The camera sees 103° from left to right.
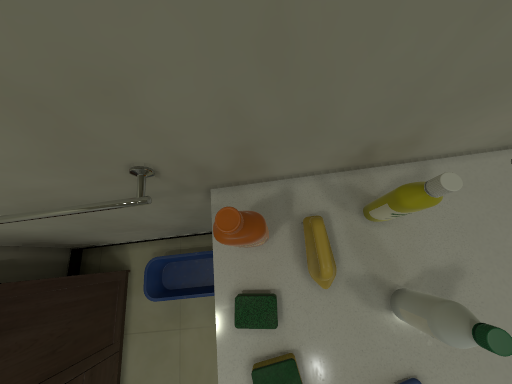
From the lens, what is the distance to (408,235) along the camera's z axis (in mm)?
490

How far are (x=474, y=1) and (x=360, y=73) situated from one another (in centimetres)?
9.8

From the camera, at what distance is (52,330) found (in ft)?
2.960

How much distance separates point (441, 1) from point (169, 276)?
5.310 ft

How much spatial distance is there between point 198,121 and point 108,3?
150mm

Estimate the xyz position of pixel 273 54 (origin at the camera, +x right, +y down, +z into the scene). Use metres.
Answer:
(0.018, -0.142, 0.210)

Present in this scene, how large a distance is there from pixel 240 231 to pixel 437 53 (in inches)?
12.95

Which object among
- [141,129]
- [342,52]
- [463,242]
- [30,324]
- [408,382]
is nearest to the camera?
[342,52]

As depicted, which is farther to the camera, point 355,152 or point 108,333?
point 108,333

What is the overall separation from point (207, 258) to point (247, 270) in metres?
0.993

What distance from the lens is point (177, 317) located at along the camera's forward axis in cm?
132.0

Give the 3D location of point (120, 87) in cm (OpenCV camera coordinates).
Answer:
(-15.3, -11.8, 22.9)

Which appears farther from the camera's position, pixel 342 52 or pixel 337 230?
pixel 337 230

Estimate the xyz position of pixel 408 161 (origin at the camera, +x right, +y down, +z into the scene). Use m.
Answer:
(0.404, -0.081, 0.538)

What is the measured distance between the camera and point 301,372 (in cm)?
43.3

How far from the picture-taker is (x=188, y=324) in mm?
1302

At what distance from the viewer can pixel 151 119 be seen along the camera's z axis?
0.283 meters

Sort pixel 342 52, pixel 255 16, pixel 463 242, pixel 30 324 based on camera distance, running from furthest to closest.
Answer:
pixel 30 324 → pixel 463 242 → pixel 342 52 → pixel 255 16

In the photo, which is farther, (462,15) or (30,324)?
(30,324)

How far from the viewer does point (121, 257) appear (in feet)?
4.835

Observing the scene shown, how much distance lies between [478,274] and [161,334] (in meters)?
1.569

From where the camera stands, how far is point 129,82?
22.4cm

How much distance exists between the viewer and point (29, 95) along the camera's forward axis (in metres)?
0.226
